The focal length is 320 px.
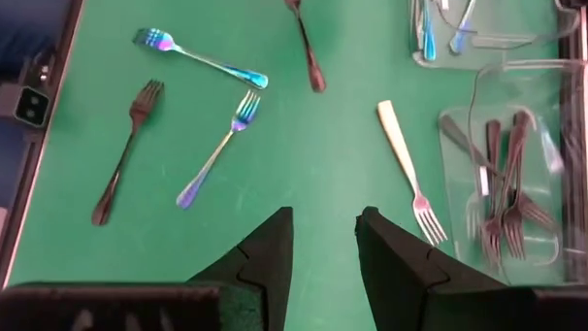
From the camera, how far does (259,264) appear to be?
6.5 cm

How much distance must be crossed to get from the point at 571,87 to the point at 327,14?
37.8cm

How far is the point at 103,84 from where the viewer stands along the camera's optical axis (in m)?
0.439

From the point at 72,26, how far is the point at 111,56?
2.93 inches

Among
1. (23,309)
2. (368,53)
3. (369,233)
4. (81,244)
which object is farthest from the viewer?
(368,53)

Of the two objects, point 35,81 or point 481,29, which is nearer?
point 35,81

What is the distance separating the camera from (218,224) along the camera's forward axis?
0.413 m

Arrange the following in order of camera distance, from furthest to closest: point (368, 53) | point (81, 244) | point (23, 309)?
1. point (368, 53)
2. point (81, 244)
3. point (23, 309)

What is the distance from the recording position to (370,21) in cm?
47.5

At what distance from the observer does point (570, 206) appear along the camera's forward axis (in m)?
0.432

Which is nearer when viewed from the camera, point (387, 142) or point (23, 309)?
point (23, 309)

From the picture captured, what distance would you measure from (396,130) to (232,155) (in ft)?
0.753

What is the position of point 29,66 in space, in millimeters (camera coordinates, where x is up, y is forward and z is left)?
(127, 403, 340)

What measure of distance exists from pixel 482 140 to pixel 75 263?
0.575 metres

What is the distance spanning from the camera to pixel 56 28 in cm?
44.9

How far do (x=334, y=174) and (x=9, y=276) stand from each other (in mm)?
432

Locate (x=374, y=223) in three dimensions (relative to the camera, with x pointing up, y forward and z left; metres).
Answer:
(-0.017, 0.089, -0.023)

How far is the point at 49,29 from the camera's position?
44.8 centimetres

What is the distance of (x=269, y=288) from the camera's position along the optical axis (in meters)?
0.062

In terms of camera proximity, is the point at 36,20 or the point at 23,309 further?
the point at 36,20

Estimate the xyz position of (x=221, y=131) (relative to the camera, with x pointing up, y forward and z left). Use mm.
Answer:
(47, 435, 100)

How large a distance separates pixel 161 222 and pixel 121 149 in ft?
0.373

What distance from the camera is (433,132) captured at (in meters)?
0.449
